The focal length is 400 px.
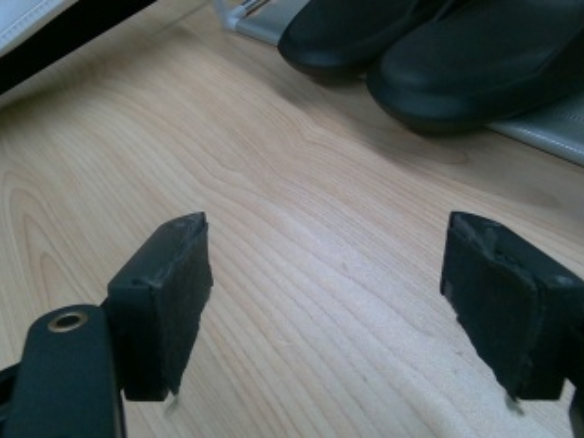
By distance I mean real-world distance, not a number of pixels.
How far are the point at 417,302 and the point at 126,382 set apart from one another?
0.143m

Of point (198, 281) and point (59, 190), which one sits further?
point (59, 190)

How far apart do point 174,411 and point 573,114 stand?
0.260 metres

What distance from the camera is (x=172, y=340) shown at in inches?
2.94

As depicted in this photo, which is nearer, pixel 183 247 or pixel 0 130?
pixel 183 247

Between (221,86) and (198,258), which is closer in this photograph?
(198,258)

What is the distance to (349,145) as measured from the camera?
0.831ft

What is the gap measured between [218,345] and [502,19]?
0.244 m

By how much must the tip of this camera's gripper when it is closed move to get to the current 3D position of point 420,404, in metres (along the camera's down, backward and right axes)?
(0.068, -0.047, 0.042)

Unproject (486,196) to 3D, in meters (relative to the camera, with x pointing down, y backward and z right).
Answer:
(-0.012, -0.208, 0.103)

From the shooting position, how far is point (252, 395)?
0.177 meters

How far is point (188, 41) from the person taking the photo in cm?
38.8

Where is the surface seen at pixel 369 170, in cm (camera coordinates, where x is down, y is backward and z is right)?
(-2.9, -23.7, 4.6)

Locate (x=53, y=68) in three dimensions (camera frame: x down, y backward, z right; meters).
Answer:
(-0.162, -0.426, -0.257)

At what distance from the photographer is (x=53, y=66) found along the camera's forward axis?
428mm

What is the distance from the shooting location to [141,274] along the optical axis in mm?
71

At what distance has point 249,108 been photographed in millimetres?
301

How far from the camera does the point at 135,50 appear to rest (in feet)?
1.321

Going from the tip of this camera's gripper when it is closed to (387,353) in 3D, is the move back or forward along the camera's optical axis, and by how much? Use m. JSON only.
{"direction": "forward", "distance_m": 0.061}

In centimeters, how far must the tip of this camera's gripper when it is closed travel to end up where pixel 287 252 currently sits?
10.6

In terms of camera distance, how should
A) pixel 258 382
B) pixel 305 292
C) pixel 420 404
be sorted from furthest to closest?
pixel 305 292 → pixel 258 382 → pixel 420 404

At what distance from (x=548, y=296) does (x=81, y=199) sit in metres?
0.295

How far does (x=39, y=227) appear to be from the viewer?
280 mm

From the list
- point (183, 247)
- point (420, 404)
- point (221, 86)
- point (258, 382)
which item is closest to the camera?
point (183, 247)

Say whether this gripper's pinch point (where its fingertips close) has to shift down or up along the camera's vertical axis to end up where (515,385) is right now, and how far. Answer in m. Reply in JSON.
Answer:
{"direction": "down", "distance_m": 0.025}

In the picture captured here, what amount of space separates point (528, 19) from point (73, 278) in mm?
310

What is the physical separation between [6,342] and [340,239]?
20.0cm
